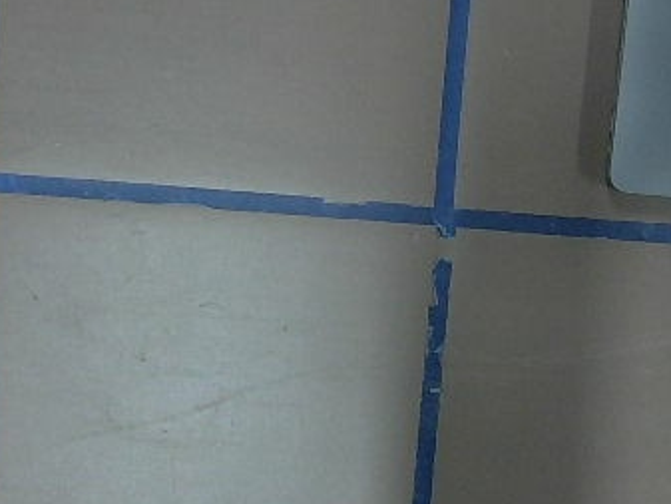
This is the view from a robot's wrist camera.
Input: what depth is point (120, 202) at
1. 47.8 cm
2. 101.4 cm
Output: 1.
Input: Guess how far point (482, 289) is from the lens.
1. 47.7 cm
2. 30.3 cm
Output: 1.
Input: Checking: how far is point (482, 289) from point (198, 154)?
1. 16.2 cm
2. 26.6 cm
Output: 1.
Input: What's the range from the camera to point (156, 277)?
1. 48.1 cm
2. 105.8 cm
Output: 1.
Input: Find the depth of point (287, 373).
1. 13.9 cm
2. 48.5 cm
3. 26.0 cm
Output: 2.
